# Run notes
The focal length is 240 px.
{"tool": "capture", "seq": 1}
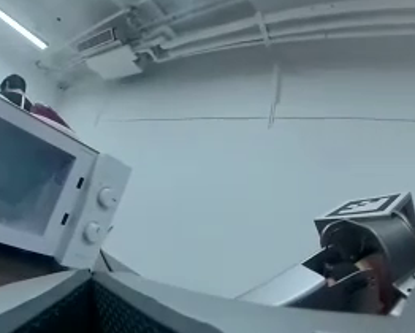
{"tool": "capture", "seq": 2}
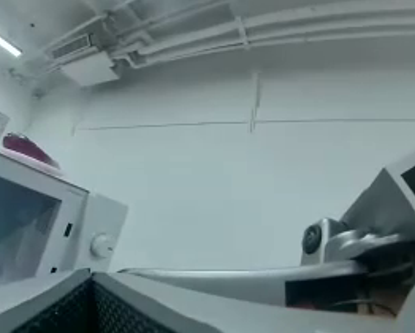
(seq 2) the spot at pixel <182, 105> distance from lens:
9 ft
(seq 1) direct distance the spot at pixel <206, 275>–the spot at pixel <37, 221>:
6 ft
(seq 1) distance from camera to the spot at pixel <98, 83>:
12 ft
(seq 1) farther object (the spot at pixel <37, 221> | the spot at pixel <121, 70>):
the spot at pixel <121, 70>
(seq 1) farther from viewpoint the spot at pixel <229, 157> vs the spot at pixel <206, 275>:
the spot at pixel <229, 157>
